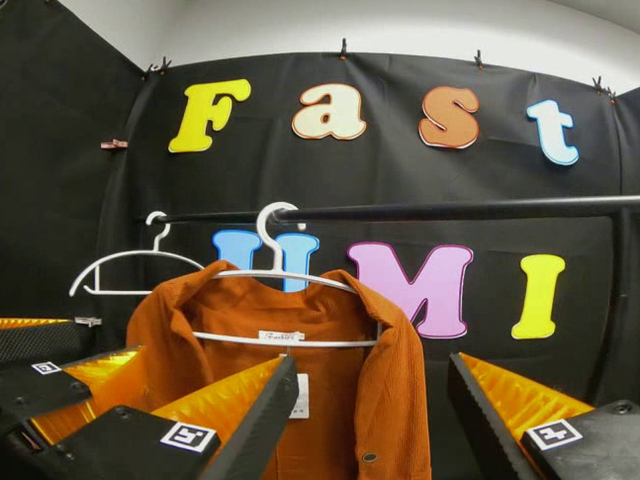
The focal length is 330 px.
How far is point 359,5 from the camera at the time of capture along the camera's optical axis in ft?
4.649

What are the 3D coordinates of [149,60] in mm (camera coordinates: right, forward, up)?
(-908, 1178, 968)

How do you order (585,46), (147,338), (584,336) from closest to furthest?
(147,338)
(584,336)
(585,46)

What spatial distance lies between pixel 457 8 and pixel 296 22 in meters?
1.023

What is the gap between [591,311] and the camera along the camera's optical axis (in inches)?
28.25

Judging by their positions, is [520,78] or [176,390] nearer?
[176,390]

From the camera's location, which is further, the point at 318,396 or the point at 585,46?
the point at 585,46

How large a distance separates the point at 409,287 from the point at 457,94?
73.9 cm

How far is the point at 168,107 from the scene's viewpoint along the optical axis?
0.997 metres

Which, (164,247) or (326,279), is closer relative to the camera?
(326,279)

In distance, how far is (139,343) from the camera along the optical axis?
331mm

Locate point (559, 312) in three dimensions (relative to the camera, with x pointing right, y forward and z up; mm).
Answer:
(709, 737, -269)

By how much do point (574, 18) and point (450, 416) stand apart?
2893mm

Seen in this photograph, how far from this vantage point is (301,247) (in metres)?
0.865

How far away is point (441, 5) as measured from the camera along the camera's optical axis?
1350 mm

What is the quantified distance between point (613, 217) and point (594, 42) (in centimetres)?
248.4

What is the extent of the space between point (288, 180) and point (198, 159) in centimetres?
32.5

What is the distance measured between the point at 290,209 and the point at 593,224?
0.991m

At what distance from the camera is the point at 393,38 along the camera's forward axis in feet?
4.428

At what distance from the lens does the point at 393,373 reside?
1.212 feet

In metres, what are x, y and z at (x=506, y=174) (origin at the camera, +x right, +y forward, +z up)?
(0.569, 0.829, 0.224)

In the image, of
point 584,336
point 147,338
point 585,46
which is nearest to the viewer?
point 147,338

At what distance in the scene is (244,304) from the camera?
1.296 ft
